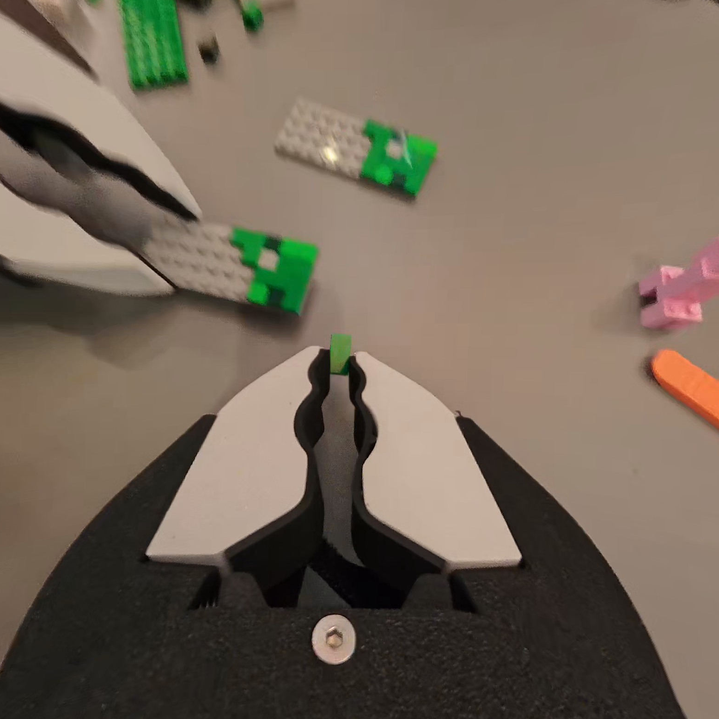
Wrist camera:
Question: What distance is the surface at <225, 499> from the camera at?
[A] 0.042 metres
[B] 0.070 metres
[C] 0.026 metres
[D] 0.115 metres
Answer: [B]

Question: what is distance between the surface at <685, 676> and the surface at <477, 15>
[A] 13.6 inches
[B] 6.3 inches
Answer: [A]

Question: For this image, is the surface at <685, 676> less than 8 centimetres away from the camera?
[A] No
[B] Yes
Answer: [A]

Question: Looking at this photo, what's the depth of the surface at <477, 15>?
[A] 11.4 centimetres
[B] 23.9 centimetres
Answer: [B]

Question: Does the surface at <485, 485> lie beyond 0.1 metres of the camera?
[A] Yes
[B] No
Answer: [B]

